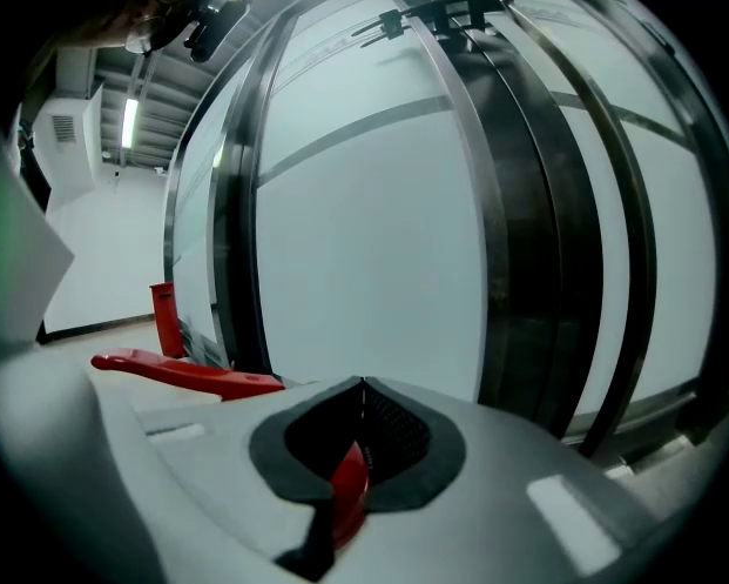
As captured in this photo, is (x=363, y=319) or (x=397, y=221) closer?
(x=397, y=221)

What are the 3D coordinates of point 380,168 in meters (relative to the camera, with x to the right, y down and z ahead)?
(0.031, -0.233, 0.295)

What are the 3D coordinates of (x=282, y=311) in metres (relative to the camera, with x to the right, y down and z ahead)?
(-0.225, 0.055, 0.460)

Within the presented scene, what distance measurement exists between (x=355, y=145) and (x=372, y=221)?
0.18 m

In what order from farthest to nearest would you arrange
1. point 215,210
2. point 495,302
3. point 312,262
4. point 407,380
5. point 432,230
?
point 215,210
point 312,262
point 407,380
point 432,230
point 495,302

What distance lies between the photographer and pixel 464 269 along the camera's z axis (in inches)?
9.96

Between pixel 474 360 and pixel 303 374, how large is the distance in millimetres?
417

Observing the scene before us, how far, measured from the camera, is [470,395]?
0.26m

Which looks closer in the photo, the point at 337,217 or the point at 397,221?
the point at 397,221

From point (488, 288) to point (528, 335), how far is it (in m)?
0.10

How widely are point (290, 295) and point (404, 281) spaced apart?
29.3cm

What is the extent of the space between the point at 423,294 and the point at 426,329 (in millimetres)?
61

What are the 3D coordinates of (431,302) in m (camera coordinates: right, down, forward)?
(0.111, 0.018, 0.283)

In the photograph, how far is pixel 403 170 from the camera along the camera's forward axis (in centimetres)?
27.7

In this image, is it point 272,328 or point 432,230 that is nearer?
point 432,230

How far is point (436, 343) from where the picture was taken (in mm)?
286

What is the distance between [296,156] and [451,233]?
43.5 cm

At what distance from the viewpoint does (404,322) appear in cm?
30.8

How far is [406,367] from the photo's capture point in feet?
1.03

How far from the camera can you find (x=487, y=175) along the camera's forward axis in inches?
8.02

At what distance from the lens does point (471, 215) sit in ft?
0.78

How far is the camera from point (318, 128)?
1.152 ft

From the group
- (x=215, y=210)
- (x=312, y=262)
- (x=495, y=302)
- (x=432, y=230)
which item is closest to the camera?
(x=495, y=302)
